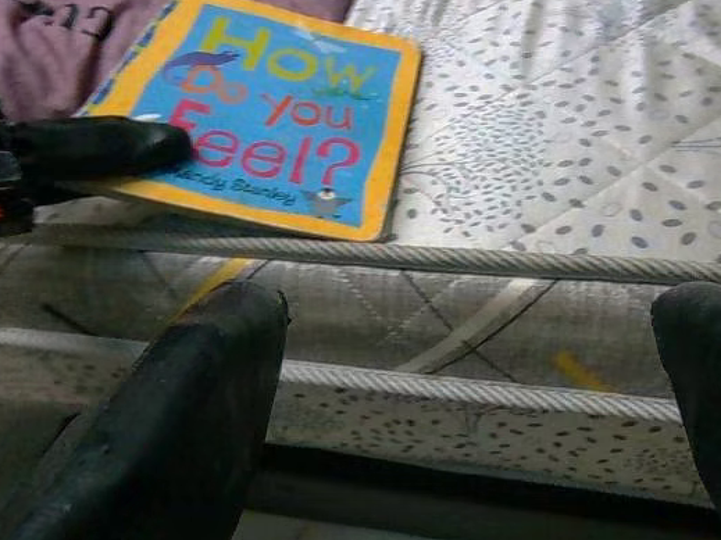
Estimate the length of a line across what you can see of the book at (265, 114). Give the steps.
True size ≈ 16.9 cm
Edge pixels: (108, 79), (401, 144)
Size in the image = √((401 − 108)² + (144 − 79)²) = 300 px
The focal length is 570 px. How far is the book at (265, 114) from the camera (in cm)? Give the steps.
Depth = focal length × true size / size in the image = 570 × 16.9 / 300 = 32.1 cm
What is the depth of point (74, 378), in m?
0.37
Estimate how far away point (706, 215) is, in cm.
27.2
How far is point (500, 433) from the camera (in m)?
0.33
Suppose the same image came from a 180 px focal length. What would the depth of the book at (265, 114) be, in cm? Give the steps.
Depth = focal length × true size / size in the image = 180 × 16.9 / 300 = 10.1 cm
